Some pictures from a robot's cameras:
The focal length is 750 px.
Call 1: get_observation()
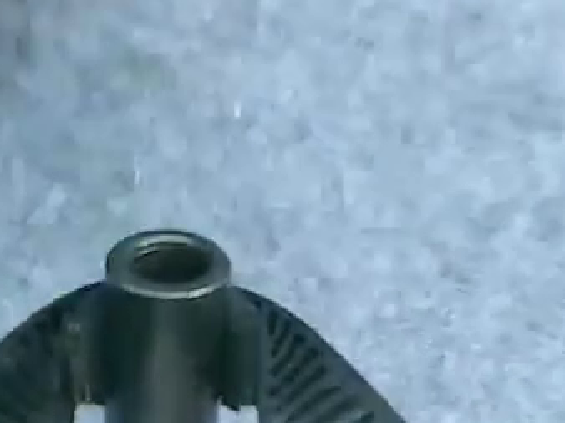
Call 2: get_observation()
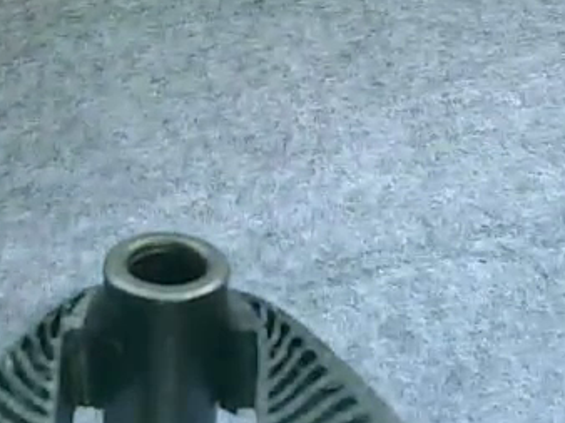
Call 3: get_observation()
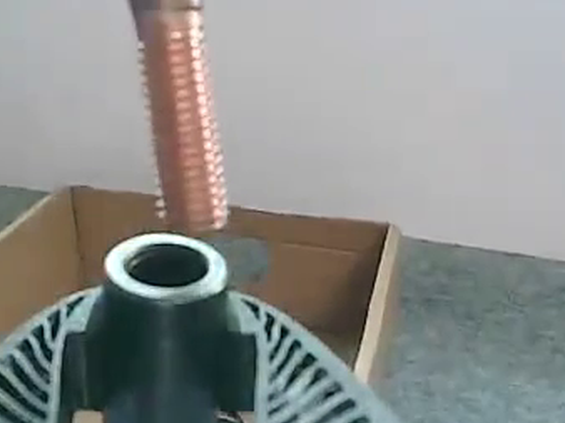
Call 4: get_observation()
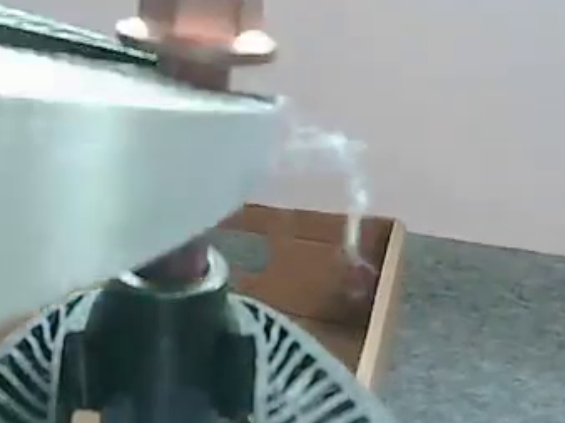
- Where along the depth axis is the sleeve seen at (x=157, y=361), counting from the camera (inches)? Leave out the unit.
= 4.4
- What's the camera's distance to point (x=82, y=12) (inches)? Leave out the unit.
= 19.1
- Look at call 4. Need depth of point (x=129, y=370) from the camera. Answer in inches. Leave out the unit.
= 4.5
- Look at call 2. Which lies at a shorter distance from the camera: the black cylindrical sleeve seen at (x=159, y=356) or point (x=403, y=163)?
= black cylindrical sleeve seen at (x=159, y=356)
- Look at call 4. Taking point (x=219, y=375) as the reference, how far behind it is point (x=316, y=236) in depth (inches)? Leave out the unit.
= 10.5
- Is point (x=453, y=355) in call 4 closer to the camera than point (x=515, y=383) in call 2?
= No
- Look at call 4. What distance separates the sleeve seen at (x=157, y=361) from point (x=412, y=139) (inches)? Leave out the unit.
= 14.3
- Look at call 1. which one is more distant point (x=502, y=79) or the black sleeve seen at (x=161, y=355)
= point (x=502, y=79)
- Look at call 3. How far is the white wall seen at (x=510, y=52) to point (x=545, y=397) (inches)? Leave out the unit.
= 7.1
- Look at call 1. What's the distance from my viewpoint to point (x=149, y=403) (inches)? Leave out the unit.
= 4.5
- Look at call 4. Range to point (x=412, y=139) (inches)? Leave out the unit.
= 18.0
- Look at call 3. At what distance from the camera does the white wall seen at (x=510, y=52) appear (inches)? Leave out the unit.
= 16.3
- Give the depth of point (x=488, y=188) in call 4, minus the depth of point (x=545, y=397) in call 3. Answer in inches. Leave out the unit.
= 3.9
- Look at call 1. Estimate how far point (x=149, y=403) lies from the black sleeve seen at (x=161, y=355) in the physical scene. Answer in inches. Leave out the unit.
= 0.4
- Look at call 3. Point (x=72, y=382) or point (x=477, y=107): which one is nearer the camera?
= point (x=72, y=382)
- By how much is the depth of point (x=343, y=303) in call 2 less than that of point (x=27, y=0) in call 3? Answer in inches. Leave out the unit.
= 9.7
